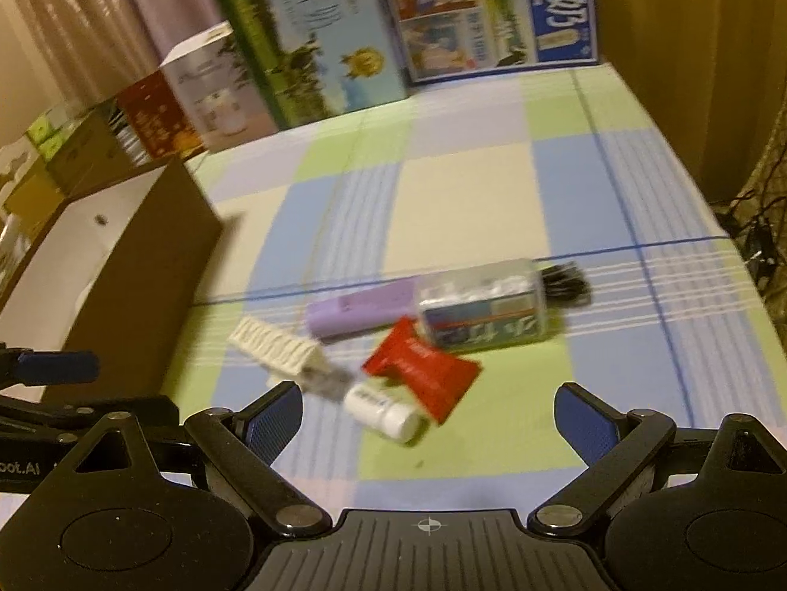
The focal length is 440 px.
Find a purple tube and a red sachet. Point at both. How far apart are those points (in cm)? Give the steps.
Purple tube: pixel (381, 306), depth ~ 34.2 cm
Red sachet: pixel (437, 378), depth ~ 28.5 cm
Offset in the image plane ~ 6.1 cm
Depth offset = 34.2 - 28.5 = 5.7 cm
Distance = sqrt(offset in the image plane**2 + depth offset**2) = sqrt(6.1**2 + 5.7**2) = 8.3 cm
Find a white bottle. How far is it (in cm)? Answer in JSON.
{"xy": [381, 413], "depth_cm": 27.1}
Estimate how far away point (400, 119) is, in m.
0.55
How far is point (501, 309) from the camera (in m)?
0.28
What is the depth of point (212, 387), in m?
0.34
